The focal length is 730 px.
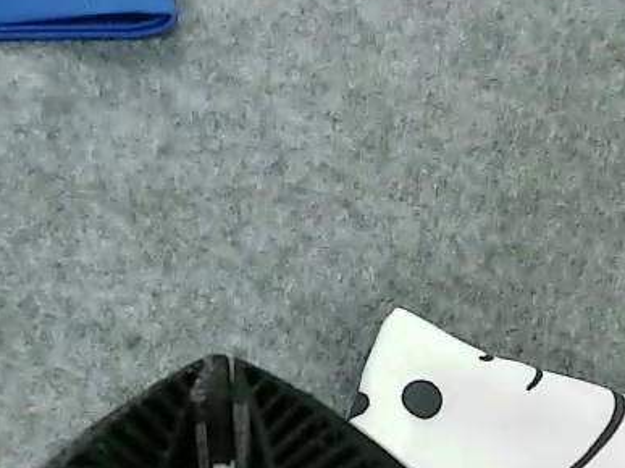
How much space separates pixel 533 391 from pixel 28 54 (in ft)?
0.538

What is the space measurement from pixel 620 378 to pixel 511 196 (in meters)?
0.062

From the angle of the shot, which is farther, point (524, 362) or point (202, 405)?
point (524, 362)

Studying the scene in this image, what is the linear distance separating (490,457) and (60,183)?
0.137m

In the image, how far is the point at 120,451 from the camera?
10.0cm

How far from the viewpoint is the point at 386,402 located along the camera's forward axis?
0.643 ft

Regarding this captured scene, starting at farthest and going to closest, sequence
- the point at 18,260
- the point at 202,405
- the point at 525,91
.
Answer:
the point at 525,91, the point at 18,260, the point at 202,405

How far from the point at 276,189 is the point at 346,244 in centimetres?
2.5

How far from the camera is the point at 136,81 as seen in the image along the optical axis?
20.1 centimetres

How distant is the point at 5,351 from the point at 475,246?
13.3 centimetres

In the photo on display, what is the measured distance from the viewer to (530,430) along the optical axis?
0.664 ft

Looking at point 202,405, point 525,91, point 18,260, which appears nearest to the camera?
point 202,405

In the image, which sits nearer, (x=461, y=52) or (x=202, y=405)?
(x=202, y=405)

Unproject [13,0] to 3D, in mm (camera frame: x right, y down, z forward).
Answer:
(-76, -59, 184)

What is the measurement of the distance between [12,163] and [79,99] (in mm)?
25

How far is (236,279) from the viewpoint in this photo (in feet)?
0.658

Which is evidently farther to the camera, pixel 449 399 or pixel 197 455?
pixel 449 399

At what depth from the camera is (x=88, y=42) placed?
199mm

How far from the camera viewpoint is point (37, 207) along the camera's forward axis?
7.53 inches

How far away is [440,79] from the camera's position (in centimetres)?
22.2

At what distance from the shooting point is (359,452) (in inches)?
3.98

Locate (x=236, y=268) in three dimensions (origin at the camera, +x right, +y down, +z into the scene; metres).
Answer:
(-0.021, 0.010, 0.201)

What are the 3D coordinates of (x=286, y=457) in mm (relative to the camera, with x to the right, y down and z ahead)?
(-4, 31, 101)
